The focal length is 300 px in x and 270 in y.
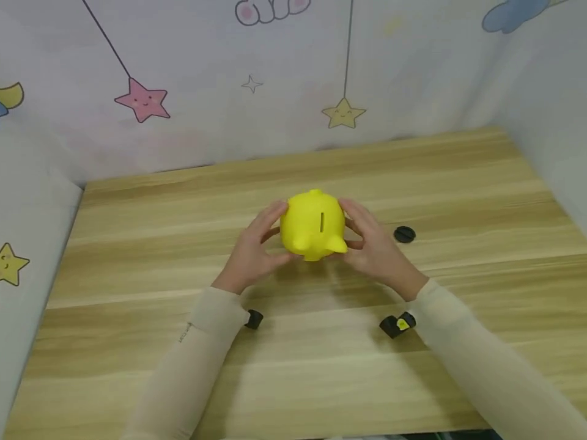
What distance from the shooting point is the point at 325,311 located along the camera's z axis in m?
0.511

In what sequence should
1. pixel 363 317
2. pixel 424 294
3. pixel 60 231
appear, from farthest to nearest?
pixel 60 231, pixel 363 317, pixel 424 294

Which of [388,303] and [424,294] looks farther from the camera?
[388,303]

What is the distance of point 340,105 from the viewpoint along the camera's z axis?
0.634 metres

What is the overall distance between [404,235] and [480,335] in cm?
23.5

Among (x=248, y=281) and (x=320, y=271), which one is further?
(x=320, y=271)

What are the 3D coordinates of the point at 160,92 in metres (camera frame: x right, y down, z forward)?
(-0.255, -0.272, 0.550)

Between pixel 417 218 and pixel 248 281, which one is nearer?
pixel 248 281

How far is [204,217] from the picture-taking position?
60.1cm

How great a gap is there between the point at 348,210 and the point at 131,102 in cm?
47.5

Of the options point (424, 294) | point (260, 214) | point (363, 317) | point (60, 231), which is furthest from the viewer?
point (60, 231)

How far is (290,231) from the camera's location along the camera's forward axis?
441 mm

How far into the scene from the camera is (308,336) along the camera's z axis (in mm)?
491

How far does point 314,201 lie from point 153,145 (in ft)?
1.390

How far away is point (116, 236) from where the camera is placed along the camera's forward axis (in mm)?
598

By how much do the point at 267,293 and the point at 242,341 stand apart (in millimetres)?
97

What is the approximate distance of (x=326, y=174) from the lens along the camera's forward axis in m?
0.655

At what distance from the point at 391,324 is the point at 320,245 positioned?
0.160m

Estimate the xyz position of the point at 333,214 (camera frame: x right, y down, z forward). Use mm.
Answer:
(58, -10, 446)

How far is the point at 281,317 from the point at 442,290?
9.75 inches

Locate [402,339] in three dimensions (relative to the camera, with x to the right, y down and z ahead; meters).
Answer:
(0.172, 0.211, 0.499)

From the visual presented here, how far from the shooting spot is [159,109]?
57.8 cm

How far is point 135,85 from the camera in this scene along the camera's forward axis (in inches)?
20.88
